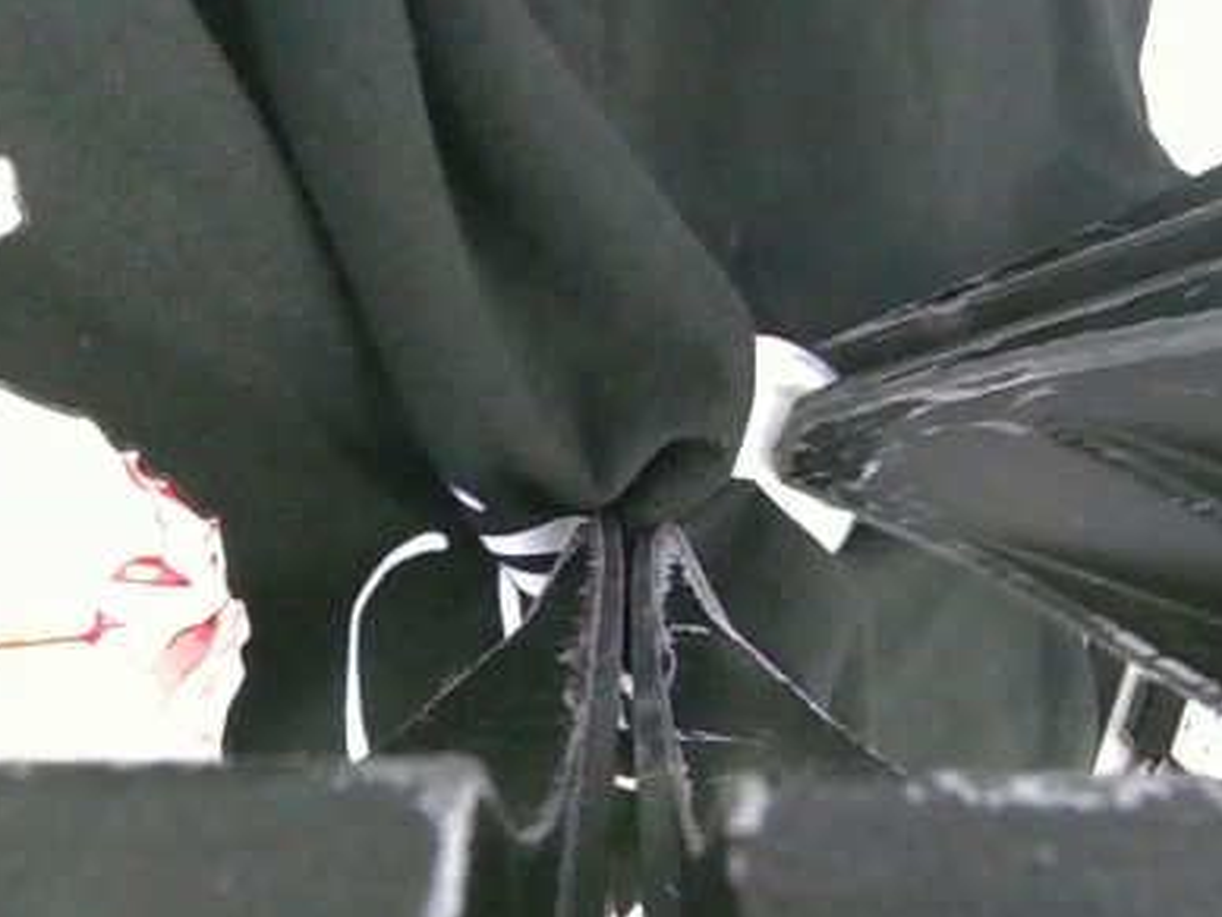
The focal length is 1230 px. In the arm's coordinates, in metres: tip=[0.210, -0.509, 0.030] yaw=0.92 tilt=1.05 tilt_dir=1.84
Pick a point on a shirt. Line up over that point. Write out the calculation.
Shirt: pixel (565, 237)
Going straight down, the gripper lands at: (553, 536)
Gap right in the picture ≈ -0.007 m
Gap up in the picture ≈ 0.037 m
Picture right, in the arm's axes = (cos(yaw), sin(yaw)) = (cos(0.92), sin(0.92)) = (0.606, 0.796)
Picture up, in the arm's axes = (-sin(yaw), cos(yaw)) = (-0.796, 0.606)
Move = gap right × picture right + gap up × picture up = -0.007 × (0.606, 0.796) + 0.037 × (-0.796, 0.606) = (-0.034, 0.017) m
New position = tip + move = (0.210, -0.509) + (-0.034, 0.017) = (0.176, -0.492) m
Distance to move = √((-0.034)² + 0.017²) = 0.038 m
Lined up before the move (within 0.02 m)? 0.038 ≥ 0.02, so no
